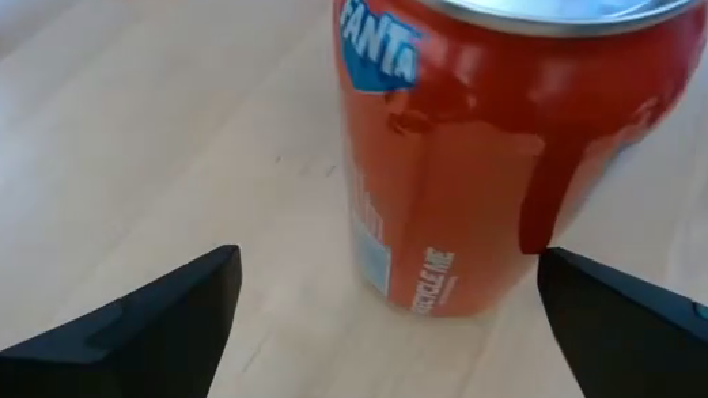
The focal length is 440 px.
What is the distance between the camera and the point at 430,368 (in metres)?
0.150

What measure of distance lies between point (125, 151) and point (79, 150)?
2.3cm

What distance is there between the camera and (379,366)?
151mm

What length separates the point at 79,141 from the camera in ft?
0.664

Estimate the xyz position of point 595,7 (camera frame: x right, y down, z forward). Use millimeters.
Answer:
(34, -27, 62)

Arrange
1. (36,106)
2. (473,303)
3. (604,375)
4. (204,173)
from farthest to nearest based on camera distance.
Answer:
(36,106), (204,173), (473,303), (604,375)

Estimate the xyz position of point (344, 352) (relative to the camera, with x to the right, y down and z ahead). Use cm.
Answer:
(-0.3, 5.3, 15.3)

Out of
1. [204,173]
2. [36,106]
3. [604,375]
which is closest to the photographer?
[604,375]

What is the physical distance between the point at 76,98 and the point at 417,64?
0.213 meters

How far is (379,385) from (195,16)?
216 millimetres

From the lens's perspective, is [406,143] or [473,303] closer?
[406,143]

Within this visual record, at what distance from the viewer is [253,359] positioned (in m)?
0.153

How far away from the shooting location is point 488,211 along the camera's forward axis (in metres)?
0.089

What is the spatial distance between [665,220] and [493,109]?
0.485 feet

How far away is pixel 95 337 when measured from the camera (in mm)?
61

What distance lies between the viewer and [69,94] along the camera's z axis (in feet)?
0.714

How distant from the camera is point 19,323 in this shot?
160mm

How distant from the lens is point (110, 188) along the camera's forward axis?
18.9cm

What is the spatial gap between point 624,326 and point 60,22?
30.3cm

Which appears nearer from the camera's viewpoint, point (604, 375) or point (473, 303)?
point (604, 375)

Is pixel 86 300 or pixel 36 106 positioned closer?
pixel 86 300

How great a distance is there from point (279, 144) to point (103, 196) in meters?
0.079

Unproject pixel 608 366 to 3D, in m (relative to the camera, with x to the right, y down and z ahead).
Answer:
(0.047, 0.031, 0.082)
